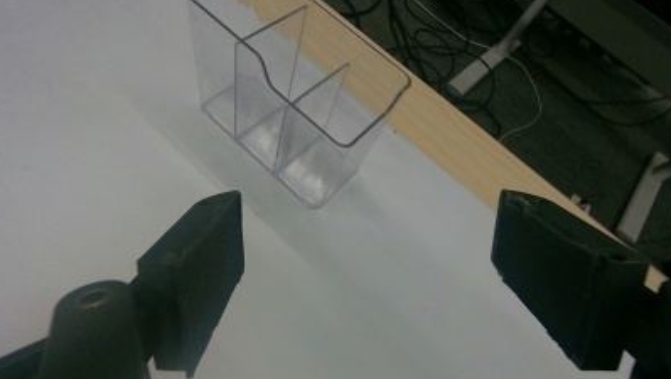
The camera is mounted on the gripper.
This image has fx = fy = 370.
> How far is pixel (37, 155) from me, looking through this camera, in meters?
0.244 meters
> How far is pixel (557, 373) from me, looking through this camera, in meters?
0.262 meters
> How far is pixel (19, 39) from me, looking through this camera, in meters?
0.281 meters
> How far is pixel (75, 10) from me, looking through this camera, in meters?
0.305 meters
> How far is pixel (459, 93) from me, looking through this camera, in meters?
1.315 meters
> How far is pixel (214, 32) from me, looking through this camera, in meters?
0.212 meters
